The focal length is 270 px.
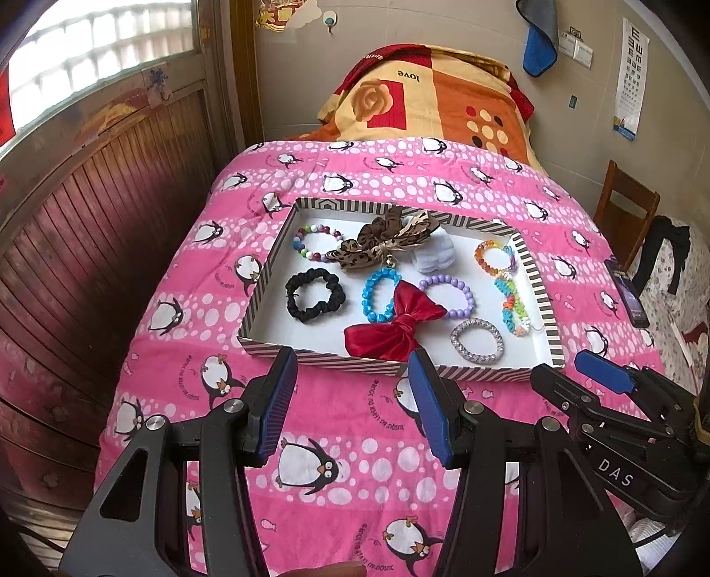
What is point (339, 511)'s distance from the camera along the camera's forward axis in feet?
0.55

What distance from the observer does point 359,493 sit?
7.08 inches

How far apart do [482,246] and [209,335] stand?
1.221 ft

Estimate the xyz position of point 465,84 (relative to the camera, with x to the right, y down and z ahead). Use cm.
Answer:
(29.4, -52.8, 50.9)

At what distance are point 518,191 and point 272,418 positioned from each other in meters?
0.57

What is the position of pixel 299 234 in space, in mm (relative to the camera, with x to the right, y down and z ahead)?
(-69, -75, 355)

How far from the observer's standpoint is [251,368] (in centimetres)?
24.6

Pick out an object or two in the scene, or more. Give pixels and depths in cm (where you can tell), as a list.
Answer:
- silver woven bangle [477, 340]
- multicoloured round-bead bracelet [316, 243]
- red velvet bow [393, 331]: 25.4 cm
- orange translucent bead bracelet [495, 258]
- bright blue bead bracelet [377, 295]
- pale fluffy white scrunchie [433, 258]: 30.8 cm

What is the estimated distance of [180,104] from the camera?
0.39 m

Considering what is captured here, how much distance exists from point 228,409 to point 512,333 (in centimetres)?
30.4

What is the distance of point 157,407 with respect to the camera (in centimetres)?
20.5

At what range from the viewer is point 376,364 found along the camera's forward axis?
0.730 feet

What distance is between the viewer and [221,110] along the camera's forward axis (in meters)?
0.55

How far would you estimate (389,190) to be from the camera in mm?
434

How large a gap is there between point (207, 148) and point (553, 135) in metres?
1.06

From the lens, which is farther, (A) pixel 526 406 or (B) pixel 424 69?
(B) pixel 424 69

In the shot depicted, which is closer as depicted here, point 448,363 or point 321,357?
point 321,357

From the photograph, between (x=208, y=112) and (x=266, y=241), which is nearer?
(x=266, y=241)
